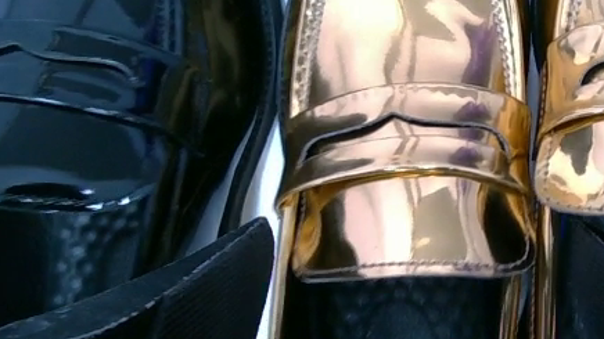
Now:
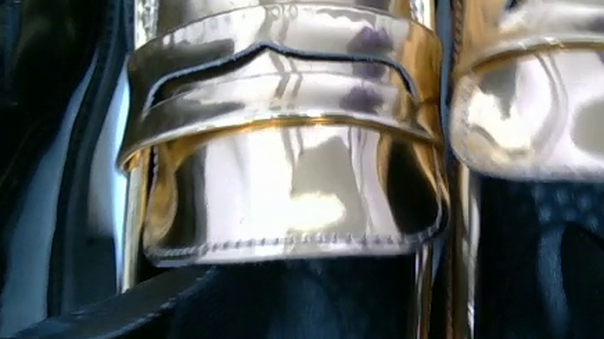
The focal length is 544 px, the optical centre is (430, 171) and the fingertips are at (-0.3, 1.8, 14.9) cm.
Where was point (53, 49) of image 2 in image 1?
[226, 114]
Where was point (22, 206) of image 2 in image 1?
[194, 232]
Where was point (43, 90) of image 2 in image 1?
[217, 146]
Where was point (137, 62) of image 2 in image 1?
[293, 126]
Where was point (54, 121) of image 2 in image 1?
[222, 168]
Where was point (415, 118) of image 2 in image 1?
[508, 171]
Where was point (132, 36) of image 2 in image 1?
[286, 106]
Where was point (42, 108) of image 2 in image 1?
[217, 159]
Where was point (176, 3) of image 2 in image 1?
[324, 82]
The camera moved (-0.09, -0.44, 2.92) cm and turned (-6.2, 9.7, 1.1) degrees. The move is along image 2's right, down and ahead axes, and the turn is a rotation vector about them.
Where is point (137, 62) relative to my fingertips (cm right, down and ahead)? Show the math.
Match in image 1: (293, 126)
Lens distortion: small
With the camera's turn undone = (293, 126) rotated by (6.2, -9.7, -1.1) degrees = (185, 65)
Parallax in x = 185 - 137 = 48 px
Pixels from centre = 185 - 430 = -245 px
Depth = (focal length * move right - pixels from centre * move ahead) / parallax = (544 * (-0.09) - (-245) * 2.92) / 48 = (-48.96 - (-715.4)) / 48 = 666.44 / 48 = 13.9 cm
Right of the camera = (x - centre x) * depth / focal length = (137 - 430) * 13.9 / 544 = -7.5 cm
Down from the camera = (y - centre y) * depth / focal length = (62 - 171) * 13.9 / 544 = -2.8 cm
From the fingertips = (right, down, depth) - fingertips = (-7.5, -2.8, 13.9) - (-0.3, 1.8, 14.9) = (-7.2, -4.6, -1.0) cm
Would closing now pinch that exact spot? no
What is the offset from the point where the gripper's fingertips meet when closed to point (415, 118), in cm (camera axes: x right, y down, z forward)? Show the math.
Match in image 1: (508, 171)
Lens distortion: small
With the camera's turn undone = (508, 171) rotated by (6.2, -9.7, -1.1) degrees = (415, 111)
Parallax in y = 111 - 118 = -7 px, too small to triangulate
Estimated depth ≈ 11.8 cm
Right of the camera = (x - centre x) * depth / focal length = (415 - 430) * 11.8 / 544 = -0.3 cm
Down from the camera = (y - centre y) * depth / focal length = (118 - 171) * 11.8 / 544 = -1.1 cm
From the fingertips = (right, down, depth) - fingertips = (-0.3, -1.1, 11.8) - (-0.3, 1.8, 14.9) = (0.0, -2.9, -3.1) cm
Would closing now pinch that exact spot? no
